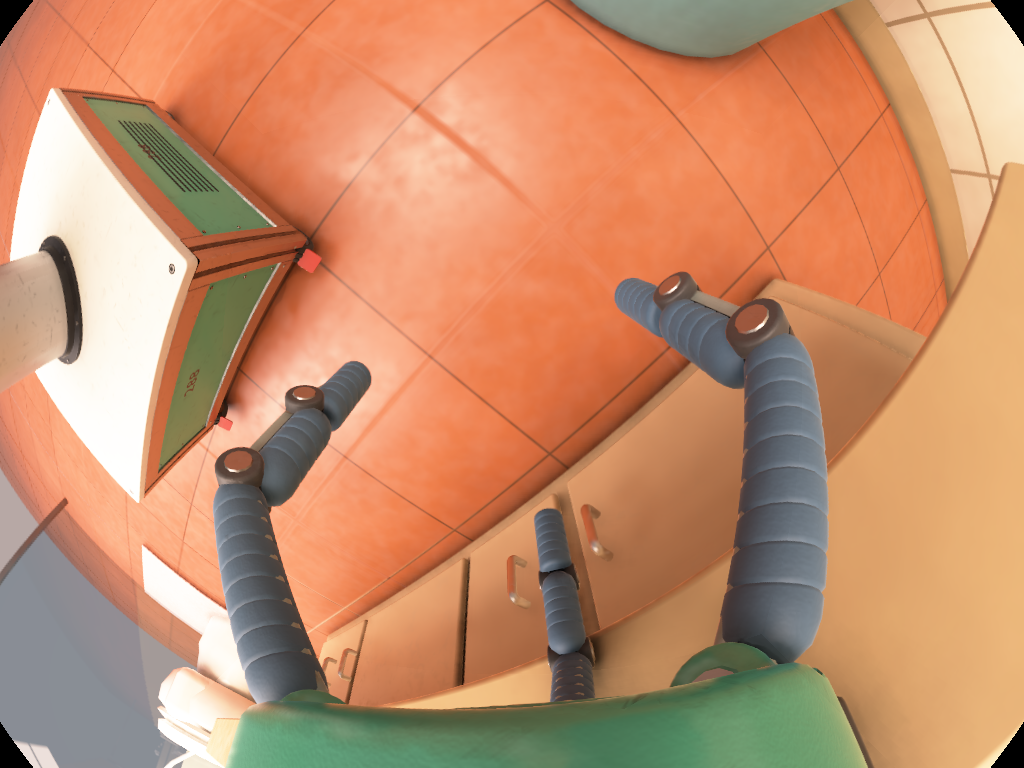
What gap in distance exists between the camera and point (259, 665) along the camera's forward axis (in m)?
0.04

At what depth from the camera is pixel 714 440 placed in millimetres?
461

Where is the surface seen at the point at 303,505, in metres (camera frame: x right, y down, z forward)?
(-0.511, 0.298, 0.774)

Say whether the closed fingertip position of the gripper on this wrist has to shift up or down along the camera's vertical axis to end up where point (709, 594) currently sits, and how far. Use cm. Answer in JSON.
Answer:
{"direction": "down", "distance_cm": 6.7}

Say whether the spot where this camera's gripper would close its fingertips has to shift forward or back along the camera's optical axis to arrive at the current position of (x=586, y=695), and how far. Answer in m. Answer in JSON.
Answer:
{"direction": "back", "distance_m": 0.076}

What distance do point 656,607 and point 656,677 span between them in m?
0.03

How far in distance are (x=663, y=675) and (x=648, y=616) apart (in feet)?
0.09

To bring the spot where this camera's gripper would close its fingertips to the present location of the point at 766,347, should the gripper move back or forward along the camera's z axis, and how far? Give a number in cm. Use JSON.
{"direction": "back", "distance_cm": 10.6}

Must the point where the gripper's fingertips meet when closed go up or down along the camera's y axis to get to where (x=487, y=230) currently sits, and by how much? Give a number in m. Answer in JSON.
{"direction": "up", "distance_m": 0.251}

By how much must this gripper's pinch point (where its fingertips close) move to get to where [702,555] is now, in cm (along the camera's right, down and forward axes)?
(22.3, 19.0, 19.4)

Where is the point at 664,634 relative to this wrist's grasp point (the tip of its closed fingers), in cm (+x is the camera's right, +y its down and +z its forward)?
(5.8, 8.4, -5.7)

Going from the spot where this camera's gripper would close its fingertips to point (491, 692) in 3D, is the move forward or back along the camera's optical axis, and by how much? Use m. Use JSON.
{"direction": "back", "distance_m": 0.023}

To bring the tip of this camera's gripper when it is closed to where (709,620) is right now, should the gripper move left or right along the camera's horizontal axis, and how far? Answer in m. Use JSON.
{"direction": "right", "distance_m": 0.071}

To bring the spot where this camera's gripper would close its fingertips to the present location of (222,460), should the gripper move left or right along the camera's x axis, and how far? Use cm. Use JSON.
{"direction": "left", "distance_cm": 7.7}

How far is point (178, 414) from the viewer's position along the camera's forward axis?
0.41m

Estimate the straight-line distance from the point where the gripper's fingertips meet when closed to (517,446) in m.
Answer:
0.56

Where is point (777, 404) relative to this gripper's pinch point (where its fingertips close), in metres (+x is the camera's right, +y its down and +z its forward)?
(0.046, -0.007, -0.115)

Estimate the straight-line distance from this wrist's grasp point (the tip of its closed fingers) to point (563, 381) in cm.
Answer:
50.0

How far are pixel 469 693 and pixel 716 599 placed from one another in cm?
14.1

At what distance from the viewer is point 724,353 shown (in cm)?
7.3
